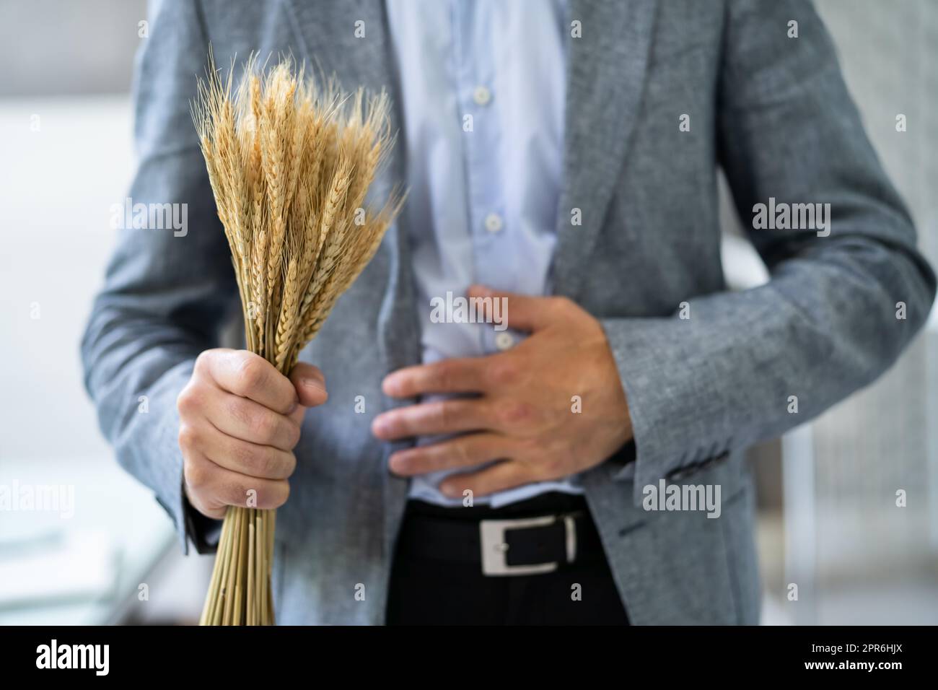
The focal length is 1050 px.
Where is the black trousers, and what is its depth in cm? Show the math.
Pixel: (505, 592)
Opposite edges: (392, 571), (613, 583)
Size in pixels = √((613 - 392)² + (583 - 571)²) = 221 px
Real size ≈ 19.4 cm
Distance from the camera = focal length × real size / size in pixels = 1050 × 19.4 / 221 = 92.2 cm
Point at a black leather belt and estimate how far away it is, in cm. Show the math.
Pixel: (499, 539)
Opposite edges: (400, 535), (600, 543)
Size in pixels = √((600 - 400)² + (543 - 535)²) = 200 px
Real size ≈ 17.4 cm
Distance from the camera = focal length × real size / size in pixels = 1050 × 17.4 / 200 = 91.3 cm
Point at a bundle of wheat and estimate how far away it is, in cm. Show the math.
Pixel: (286, 250)
Opposite edges: (244, 621), (300, 71)
Size in pixels = √((300 - 244)² + (621 - 71)²) = 553 px
Real size ≈ 37.4 cm
Distance from the camera = focal length × real size / size in pixels = 1050 × 37.4 / 553 = 71.0 cm
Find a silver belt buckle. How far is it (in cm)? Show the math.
Pixel: (502, 546)
Opposite edges: (482, 550), (576, 536)
Size in pixels = √((576 - 482)² + (550 - 536)²) = 95 px
Real size ≈ 8.1 cm
Distance from the camera = focal length × real size / size in pixels = 1050 × 8.1 / 95 = 89.5 cm
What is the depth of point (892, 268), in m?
0.92
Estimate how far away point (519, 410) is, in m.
0.86
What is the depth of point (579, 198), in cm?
88.9
